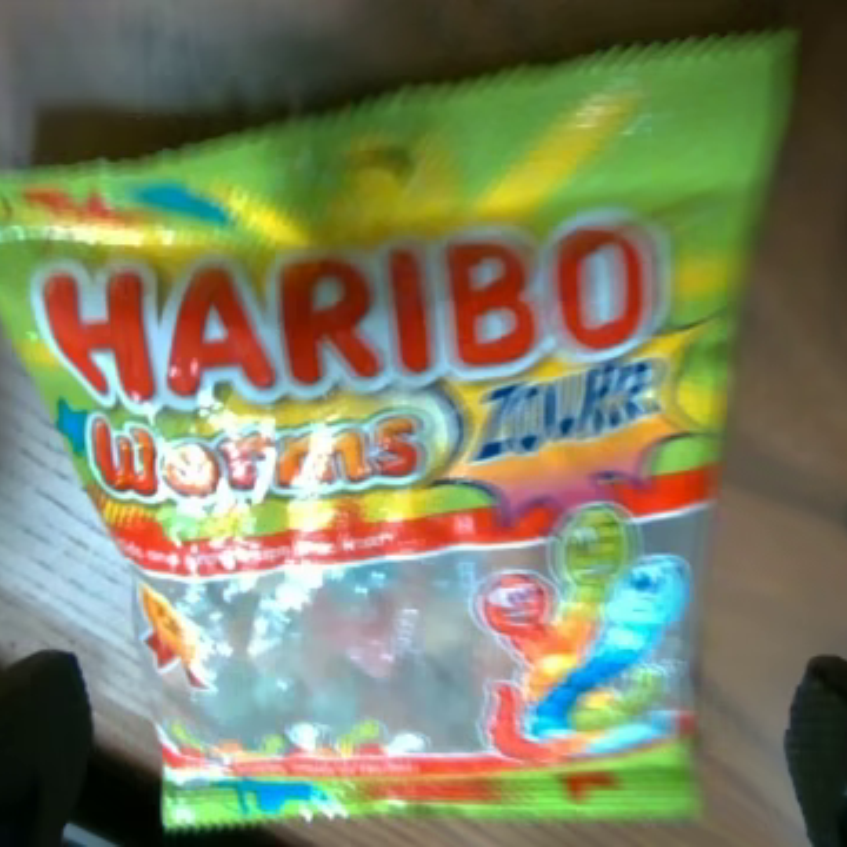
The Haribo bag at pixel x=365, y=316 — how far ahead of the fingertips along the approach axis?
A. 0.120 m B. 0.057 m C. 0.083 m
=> B.
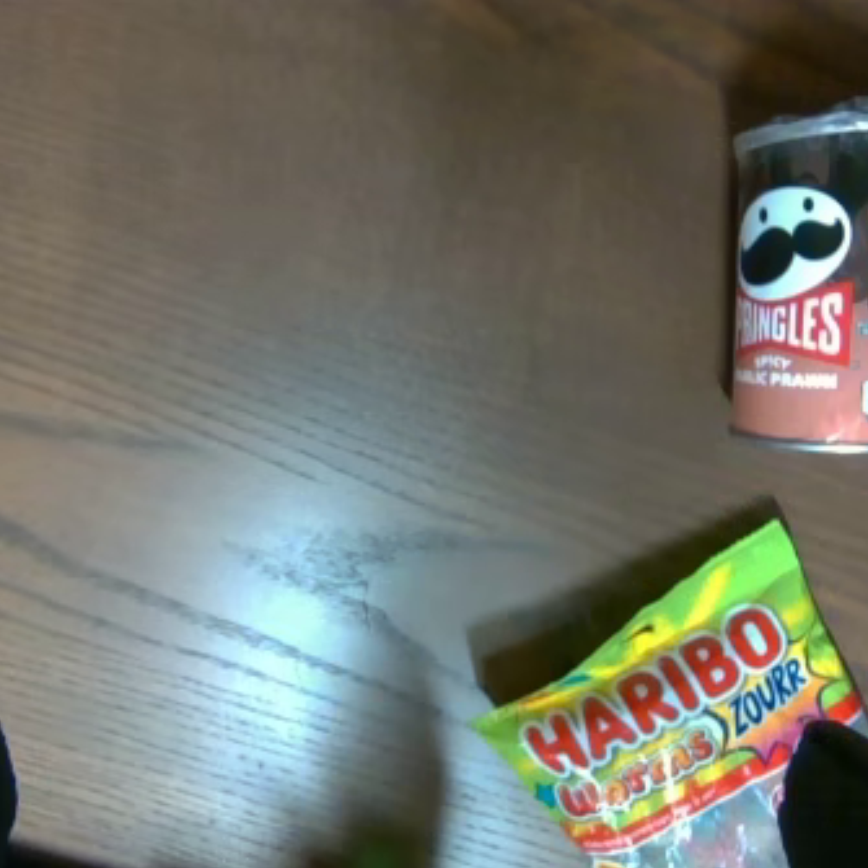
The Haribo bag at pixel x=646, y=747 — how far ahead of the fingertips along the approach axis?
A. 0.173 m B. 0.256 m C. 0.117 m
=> A.
